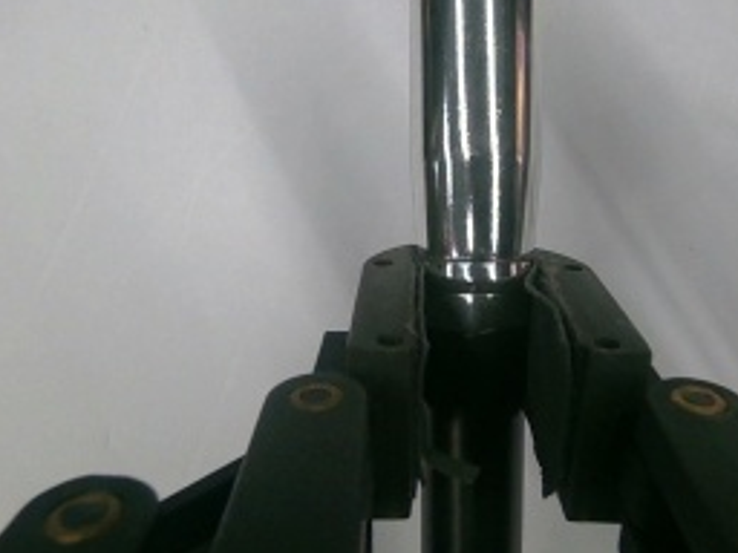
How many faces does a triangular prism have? Five faces
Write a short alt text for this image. Gripper around a silver and black rod
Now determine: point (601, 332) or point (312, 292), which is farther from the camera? Between point (312, 292) and point (601, 332), the one that lies farther from the camera is point (312, 292).
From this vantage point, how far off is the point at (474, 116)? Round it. The camera is separated from the point at (474, 116) by 0.10 m.
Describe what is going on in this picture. A dark two-fingered gripper is positioned around a slim rod-like object with a shiny silver upper part and a black lower part. The background is a plain, pale grey surface with soft shadows.
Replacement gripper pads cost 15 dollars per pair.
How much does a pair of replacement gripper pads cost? 15 dollars
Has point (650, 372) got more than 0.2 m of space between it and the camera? no
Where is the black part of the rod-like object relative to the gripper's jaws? It is between the two jaws.
